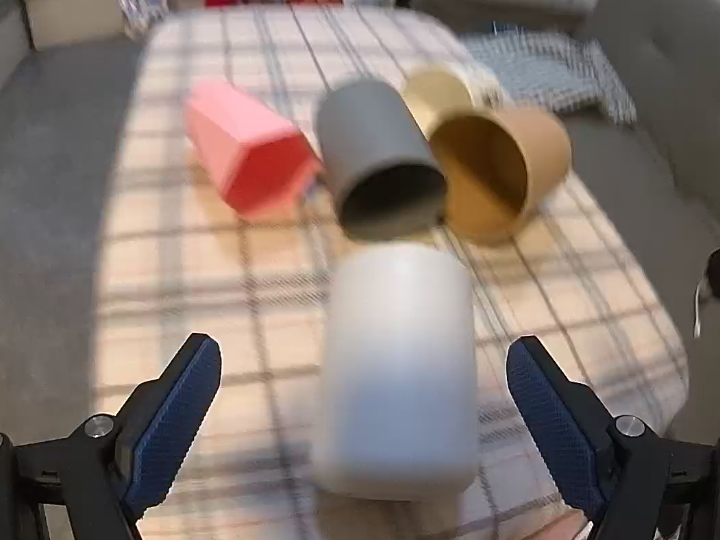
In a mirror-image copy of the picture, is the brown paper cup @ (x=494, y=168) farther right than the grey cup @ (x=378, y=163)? no
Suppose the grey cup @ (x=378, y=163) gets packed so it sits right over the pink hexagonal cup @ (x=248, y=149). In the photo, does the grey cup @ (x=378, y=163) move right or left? left
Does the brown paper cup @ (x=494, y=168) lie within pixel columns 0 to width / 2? no
